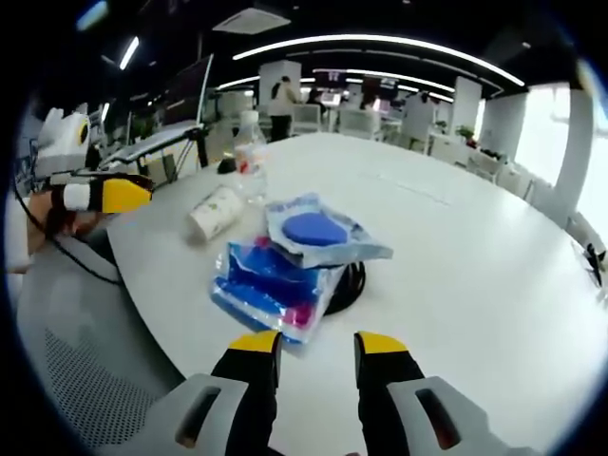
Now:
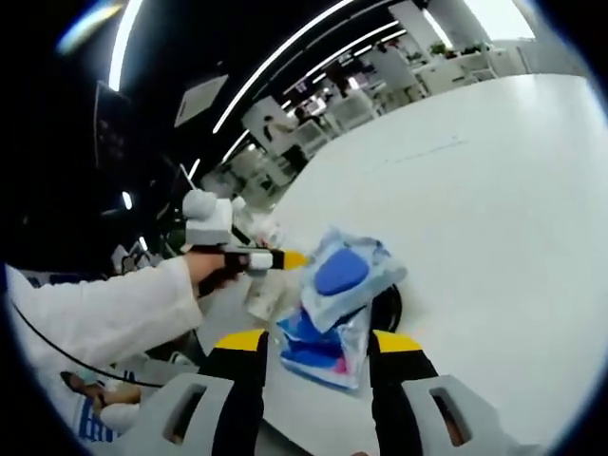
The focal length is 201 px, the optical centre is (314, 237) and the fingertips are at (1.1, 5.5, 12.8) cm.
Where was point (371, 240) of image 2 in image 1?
[350, 221]
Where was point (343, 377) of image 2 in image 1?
[293, 329]
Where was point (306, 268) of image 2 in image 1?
[271, 212]
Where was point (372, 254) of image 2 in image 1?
[351, 230]
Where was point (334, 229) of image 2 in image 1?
[315, 195]
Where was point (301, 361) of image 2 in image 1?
[241, 297]
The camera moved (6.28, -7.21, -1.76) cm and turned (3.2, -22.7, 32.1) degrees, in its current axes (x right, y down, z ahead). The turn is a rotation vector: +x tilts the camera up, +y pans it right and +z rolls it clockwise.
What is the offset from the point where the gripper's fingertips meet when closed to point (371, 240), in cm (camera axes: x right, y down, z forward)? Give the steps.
In image 1: (350, 221)
Lens distortion: small
Corrected for the turn = (350, 221) rotated by (-3.2, 22.7, -32.1) degrees = (424, 187)
Shift in x = 424 − 371 = 53 px
Pixels from centre = 424 − 314 = 110 px
Depth = (focal length × move right − pixels from centre × move ahead) / shift = (201 × 6.28 − 110 × (-1.76)) / 53 = (1262.28 − (-193.6)) / 53 = 1455.88 / 53 = 27.5 cm
Right of the camera ≈ 8.1 cm
Down from the camera ≈ 0.5 cm
From the fingertips = (right, down, depth) − fingertips = (8.1, 0.5, 27.5) − (1.1, 5.5, 12.8) = (7.0, -5.0, 14.7) cm
Is that point where the fingertips would close? no
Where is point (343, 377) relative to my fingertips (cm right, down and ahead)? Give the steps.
In image 1: (293, 329)
Lens distortion: large, but it has little effect on this depth
Corrected for the turn = (293, 329) rotated by (-3.2, 22.7, -32.1) degrees = (434, 325)
Shift in x = 434 − 343 = 91 px
Pixels from centre = 434 − 314 = 120 px
Depth = (focal length × move right − pixels from centre × move ahead) / shift = (201 × 6.28 − 120 × (-1.76)) / 91 = (1262.28 − (-211.2)) / 91 = 1473.48 / 91 = 16.2 cm
Right of the camera ≈ 2.9 cm
Down from the camera ≈ 13.9 cm
From the fingertips = (right, down, depth) − fingertips = (2.9, 13.9, 16.2) − (1.1, 5.5, 12.8) = (1.8, 8.4, 3.4) cm
Is that point where the fingertips would close? no
